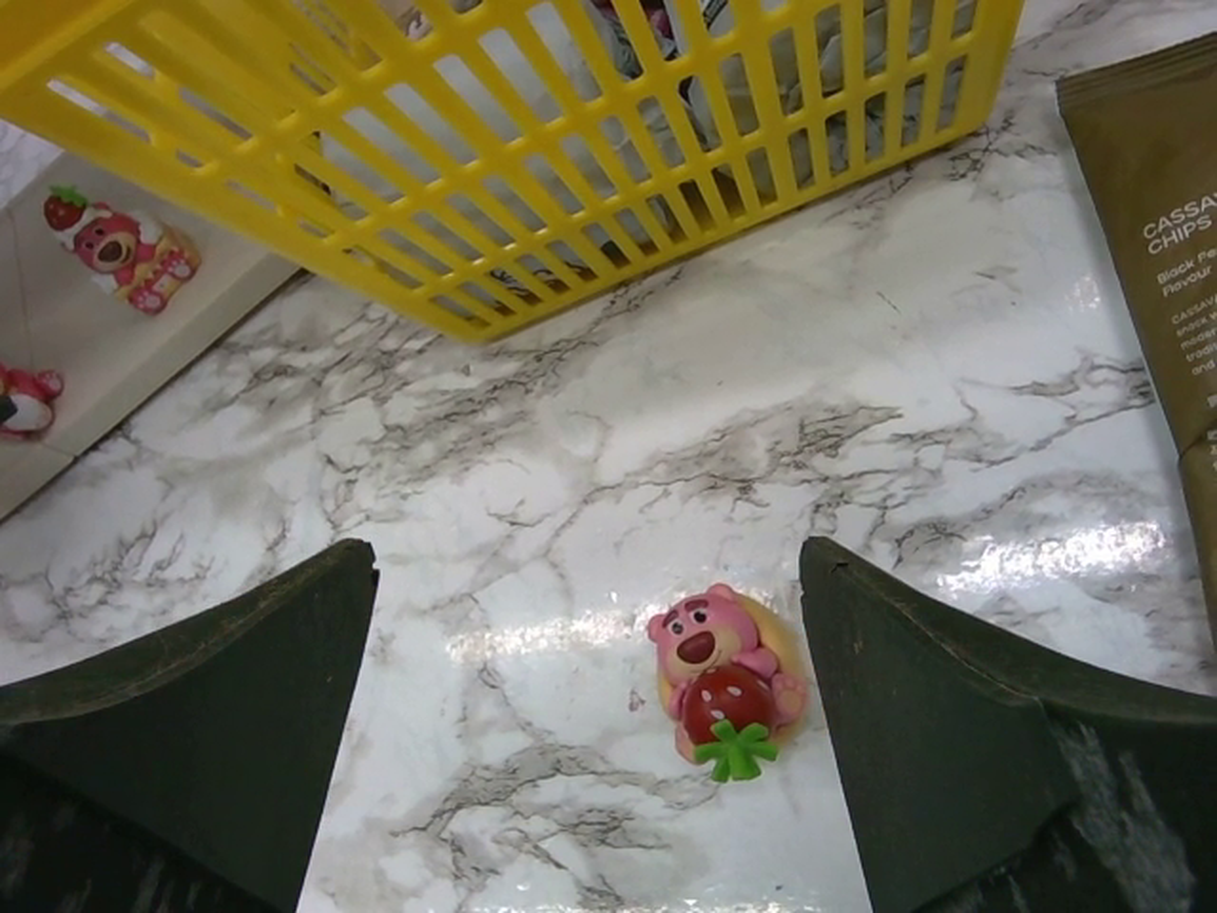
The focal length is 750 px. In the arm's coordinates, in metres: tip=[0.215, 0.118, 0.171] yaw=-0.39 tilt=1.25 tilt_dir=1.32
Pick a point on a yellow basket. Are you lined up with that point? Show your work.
Yellow basket: pixel (221, 103)
Going straight down, the gripper lands at: (740, 632)
Gap right in the image ≈ -0.095 m
Gap up in the image ≈ 0.129 m
Image right, in the arm's axes = (cos(yaw), sin(yaw)) = (cos(-0.39), sin(-0.39)) = (0.925, -0.380)
Image up, in the arm's axes = (-sin(yaw), cos(yaw)) = (0.380, 0.925)
Move = gap right × image right + gap up × image up = -0.095 × (0.925, -0.380) + 0.129 × (0.380, 0.925) = (-0.039, 0.155) m
New position = tip + move = (0.215, 0.118) + (-0.039, 0.155) = (0.176, 0.273) m
Distance to move = √((-0.039)² + 0.155²) = 0.160 m
Lined up (within 0.02 m)? 0.160 ≥ 0.02, so no
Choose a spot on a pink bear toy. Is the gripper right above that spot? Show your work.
Pink bear toy: pixel (708, 632)
Going straight down, the gripper lands at: (740, 632)
Gap right in the image ≈ -0.011 m
Gap up in the image ≈ 0.000 m
Image right, in the arm's axes = (cos(yaw), sin(yaw)) = (cos(-0.39), sin(-0.39)) = (0.925, -0.380)
Image up, in the arm's axes = (-sin(yaw), cos(yaw)) = (0.380, 0.925)
Move = gap right × image right + gap up × image up = -0.011 × (0.925, -0.380) + 0.000 × (0.380, 0.925) = (-0.010, 0.004) m
New position = tip + move = (0.215, 0.118) + (-0.010, 0.004) = (0.205, 0.122) m
Distance to move = √((-0.010)² + 0.004²) = 0.011 m
Lined up (within 0.02 m)? 0.011 < 0.02, so yes
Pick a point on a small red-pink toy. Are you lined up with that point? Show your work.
Small red-pink toy: pixel (141, 257)
Going straight down, the gripper lands at: (740, 632)
Gap right in the image ≈ -0.327 m
Gap up in the image ≈ 0.227 m
Image right, in the arm's axes = (cos(yaw), sin(yaw)) = (cos(-0.39), sin(-0.39)) = (0.925, -0.380)
Image up, in the arm's axes = (-sin(yaw), cos(yaw)) = (0.380, 0.925)
Move = gap right × image right + gap up × image up = -0.327 × (0.925, -0.380) + 0.227 × (0.380, 0.925) = (-0.216, 0.334) m
New position = tip + move = (0.215, 0.118) + (-0.216, 0.334) = (-0.001, 0.452) m
Distance to move = √((-0.216)² + 0.334²) = 0.398 m
Lined up (within 0.02 m)? 0.398 ≥ 0.02, so no
